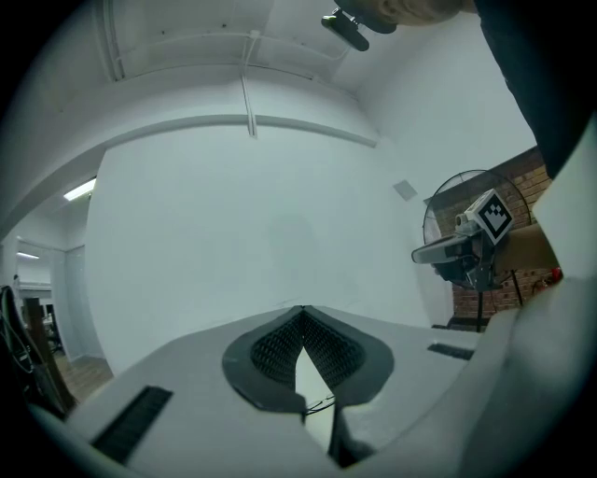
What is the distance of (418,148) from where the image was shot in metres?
0.964

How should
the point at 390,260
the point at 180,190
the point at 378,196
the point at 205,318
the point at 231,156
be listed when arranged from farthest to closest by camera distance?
the point at 378,196 → the point at 390,260 → the point at 231,156 → the point at 180,190 → the point at 205,318

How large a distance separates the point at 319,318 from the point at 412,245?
4.637ft

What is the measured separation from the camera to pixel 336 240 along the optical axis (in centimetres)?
76.0

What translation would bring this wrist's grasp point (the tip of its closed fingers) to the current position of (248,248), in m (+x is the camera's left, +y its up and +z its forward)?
(0.225, 0.004, 0.476)

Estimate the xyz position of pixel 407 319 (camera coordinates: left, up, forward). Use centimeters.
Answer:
(-85.3, -65.1, 85.5)

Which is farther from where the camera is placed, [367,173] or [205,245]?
[367,173]

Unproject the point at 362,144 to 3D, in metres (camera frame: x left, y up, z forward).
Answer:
(-0.607, 0.892, 1.139)

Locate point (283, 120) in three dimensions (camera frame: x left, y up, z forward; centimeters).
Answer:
(10.7, 79.2, 79.5)

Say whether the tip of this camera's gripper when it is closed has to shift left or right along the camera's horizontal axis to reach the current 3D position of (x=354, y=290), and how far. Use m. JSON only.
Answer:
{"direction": "right", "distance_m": 0.306}

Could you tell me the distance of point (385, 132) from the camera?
118.0cm

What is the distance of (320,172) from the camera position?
838mm

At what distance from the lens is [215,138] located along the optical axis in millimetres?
630

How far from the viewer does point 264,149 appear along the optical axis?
2.388 feet

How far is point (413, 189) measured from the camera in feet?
3.444

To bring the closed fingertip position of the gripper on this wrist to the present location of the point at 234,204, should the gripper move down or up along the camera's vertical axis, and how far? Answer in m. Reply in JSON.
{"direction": "up", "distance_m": 0.202}

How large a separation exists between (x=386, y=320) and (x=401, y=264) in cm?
44.2

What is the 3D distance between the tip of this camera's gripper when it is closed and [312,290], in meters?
0.575

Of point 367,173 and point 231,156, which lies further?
point 367,173

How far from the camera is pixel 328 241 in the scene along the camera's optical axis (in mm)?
742

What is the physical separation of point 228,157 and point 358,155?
101.8cm

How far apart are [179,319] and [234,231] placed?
0.440 m

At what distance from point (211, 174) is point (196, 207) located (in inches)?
7.36

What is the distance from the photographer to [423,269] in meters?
1.072

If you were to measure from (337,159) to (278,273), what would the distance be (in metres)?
0.879

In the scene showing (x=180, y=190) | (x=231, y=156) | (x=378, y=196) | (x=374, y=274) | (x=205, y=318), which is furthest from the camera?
(x=378, y=196)
